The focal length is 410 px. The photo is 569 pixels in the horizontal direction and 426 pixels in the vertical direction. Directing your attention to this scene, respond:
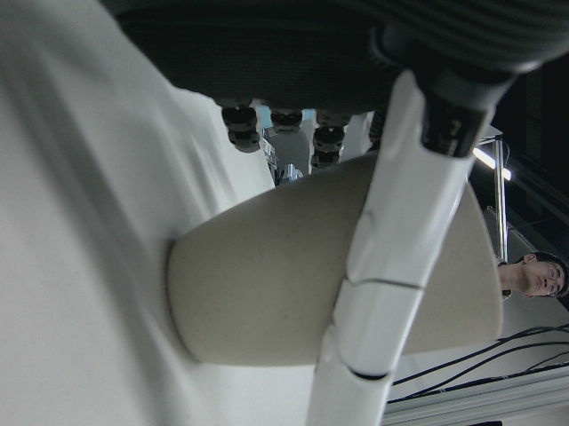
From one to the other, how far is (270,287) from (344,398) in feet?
0.119

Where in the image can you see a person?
[533, 270]

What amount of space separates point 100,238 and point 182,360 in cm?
5.8

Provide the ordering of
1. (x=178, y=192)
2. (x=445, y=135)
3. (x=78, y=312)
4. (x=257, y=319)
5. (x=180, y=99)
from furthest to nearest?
(x=180, y=99)
(x=178, y=192)
(x=257, y=319)
(x=78, y=312)
(x=445, y=135)

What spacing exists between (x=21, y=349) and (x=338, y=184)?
86 mm

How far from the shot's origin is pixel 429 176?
75 millimetres

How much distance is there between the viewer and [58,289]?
0.313 ft

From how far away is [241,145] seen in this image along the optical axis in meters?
0.182

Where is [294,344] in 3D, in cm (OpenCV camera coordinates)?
(0.3, 4.0, 12.4)

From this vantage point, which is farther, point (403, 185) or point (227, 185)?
point (227, 185)

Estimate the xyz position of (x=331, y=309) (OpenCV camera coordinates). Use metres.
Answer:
(0.013, 0.027, 0.114)

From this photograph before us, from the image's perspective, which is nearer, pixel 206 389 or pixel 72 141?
pixel 72 141

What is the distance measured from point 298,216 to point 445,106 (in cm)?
5.9

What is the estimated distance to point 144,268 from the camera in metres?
0.138

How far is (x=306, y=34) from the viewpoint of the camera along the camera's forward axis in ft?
0.249

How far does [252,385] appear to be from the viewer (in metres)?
0.221

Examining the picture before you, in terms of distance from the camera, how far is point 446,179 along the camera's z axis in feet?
0.247

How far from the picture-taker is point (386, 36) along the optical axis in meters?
0.070
